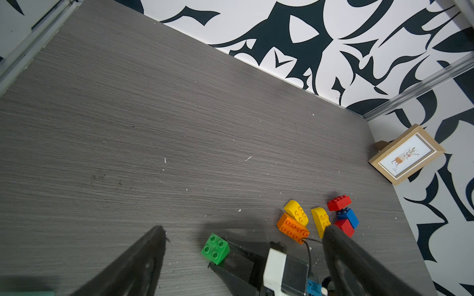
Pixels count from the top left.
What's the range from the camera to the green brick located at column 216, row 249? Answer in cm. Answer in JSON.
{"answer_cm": 25.7}

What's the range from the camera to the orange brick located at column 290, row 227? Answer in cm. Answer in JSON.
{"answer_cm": 35.2}

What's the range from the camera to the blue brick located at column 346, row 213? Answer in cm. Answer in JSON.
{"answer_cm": 44.0}

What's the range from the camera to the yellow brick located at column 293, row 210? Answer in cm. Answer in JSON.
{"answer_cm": 38.4}

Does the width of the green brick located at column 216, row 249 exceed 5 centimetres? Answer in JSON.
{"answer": false}

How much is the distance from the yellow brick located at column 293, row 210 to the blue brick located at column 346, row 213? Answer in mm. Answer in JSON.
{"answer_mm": 169}

